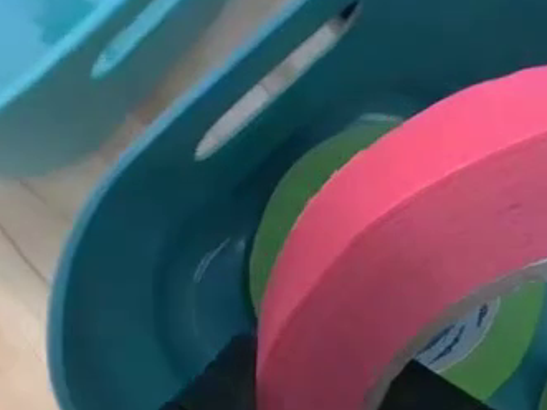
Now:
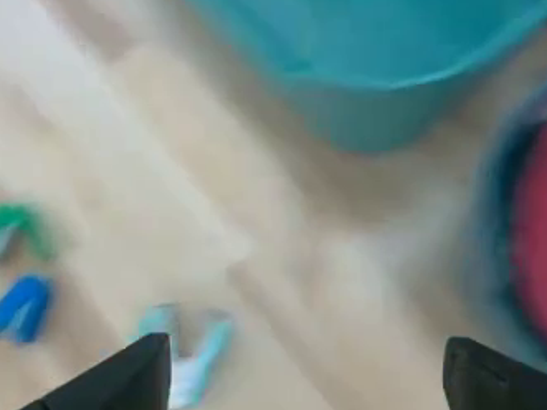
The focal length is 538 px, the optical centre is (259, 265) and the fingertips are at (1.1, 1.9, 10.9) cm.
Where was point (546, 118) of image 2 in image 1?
[207, 156]
